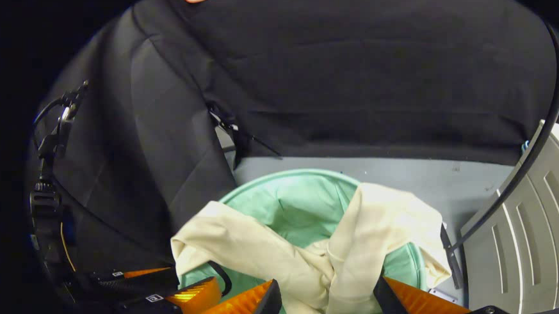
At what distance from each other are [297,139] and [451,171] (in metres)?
0.755

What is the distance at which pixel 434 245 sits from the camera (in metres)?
0.183

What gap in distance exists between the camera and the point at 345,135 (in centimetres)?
91.1

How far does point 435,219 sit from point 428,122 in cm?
67.5

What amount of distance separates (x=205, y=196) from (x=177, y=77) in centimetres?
62.7

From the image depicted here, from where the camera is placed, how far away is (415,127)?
2.447 ft

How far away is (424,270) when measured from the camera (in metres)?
0.144

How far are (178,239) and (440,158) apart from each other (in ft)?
3.375

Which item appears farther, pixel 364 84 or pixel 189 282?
pixel 364 84

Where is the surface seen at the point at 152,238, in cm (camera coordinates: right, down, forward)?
(-49.7, 30.3, 60.5)

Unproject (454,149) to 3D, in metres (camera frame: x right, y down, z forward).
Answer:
(0.799, -0.081, 0.705)

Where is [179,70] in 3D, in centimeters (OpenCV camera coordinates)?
(-48.2, -47.5, 79.1)

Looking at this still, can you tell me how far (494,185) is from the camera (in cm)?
52.4

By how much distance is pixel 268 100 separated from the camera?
908 mm

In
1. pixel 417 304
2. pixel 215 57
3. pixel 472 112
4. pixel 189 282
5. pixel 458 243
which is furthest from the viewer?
pixel 215 57

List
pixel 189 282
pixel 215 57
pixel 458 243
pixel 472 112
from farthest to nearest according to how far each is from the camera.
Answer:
pixel 215 57, pixel 472 112, pixel 458 243, pixel 189 282

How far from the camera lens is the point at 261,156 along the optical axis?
3.551 feet

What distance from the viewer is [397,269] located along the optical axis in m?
0.176

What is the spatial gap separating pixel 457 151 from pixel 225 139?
1.182 metres

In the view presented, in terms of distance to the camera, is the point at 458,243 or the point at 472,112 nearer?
the point at 458,243

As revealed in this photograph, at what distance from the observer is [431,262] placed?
168 mm

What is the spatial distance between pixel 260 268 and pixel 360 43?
802mm

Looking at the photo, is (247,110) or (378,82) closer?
(378,82)
